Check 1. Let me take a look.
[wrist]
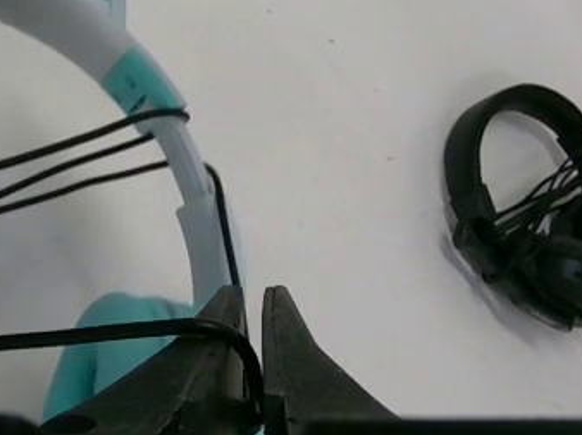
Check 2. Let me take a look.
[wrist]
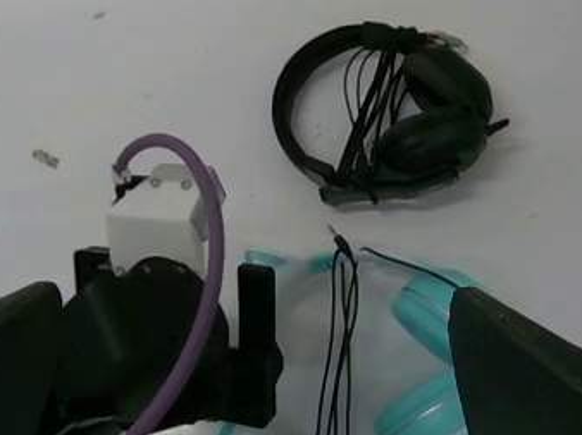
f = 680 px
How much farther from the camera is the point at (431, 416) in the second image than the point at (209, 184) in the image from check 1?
24 cm
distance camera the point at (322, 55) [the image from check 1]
~46 cm
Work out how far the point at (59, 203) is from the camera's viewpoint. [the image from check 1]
~35 cm
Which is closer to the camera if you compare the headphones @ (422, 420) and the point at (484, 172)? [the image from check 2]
the headphones @ (422, 420)
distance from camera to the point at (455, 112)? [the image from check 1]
~52 cm
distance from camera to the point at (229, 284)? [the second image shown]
~57 cm
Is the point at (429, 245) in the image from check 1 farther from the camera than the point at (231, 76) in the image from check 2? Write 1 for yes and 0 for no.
0
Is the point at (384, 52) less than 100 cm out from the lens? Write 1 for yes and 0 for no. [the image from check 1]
1
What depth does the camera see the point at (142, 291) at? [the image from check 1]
~36 cm
